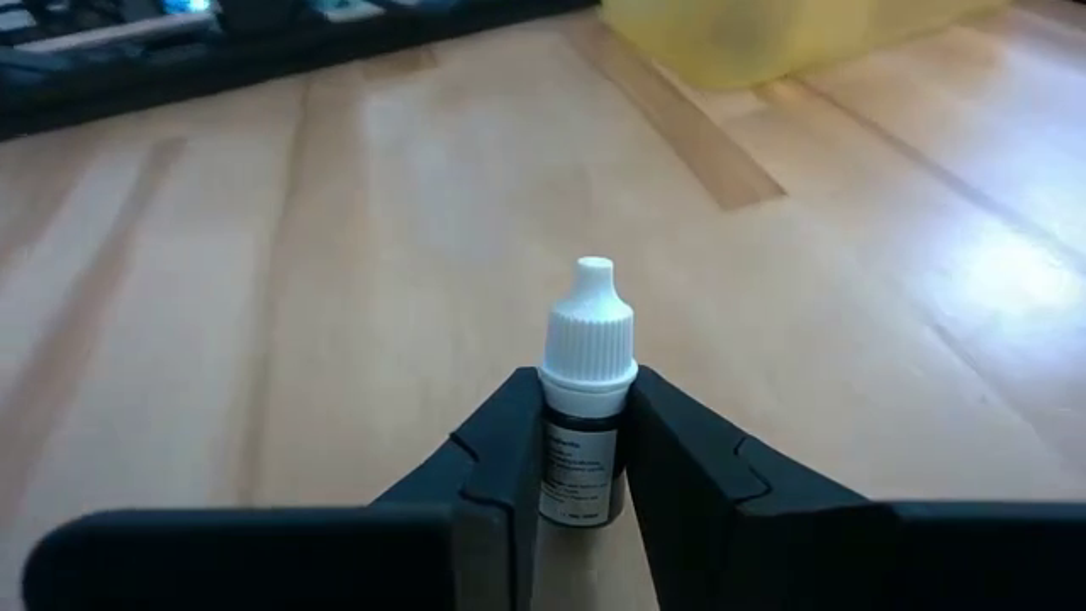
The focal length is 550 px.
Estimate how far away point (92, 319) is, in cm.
17.5
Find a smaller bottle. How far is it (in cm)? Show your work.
Location: (589, 365)
Edge pixels: (587, 257), (587, 526)
Apparent size = 526 − 257 = 269 px
True size ≈ 4.8 cm
Distance from the camera = focal length × true size / apparent size = 550 × 4.8 / 269 = 9.8 cm
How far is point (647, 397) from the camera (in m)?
0.089
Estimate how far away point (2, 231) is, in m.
0.227
